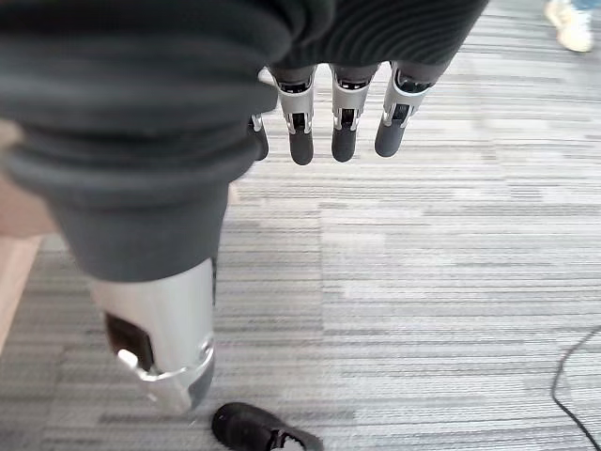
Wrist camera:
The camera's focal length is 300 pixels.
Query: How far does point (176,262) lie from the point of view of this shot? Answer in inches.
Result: The camera is 2.4in from point (176,262).
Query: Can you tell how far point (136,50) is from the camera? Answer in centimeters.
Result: Point (136,50) sits about 4.3cm away.
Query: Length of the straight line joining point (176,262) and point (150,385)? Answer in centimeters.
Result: It comes to 3.7cm.
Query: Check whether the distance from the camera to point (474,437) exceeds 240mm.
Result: yes
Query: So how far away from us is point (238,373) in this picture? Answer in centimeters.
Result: Point (238,373) sits about 50.9cm away.
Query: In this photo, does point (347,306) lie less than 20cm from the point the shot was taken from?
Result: no
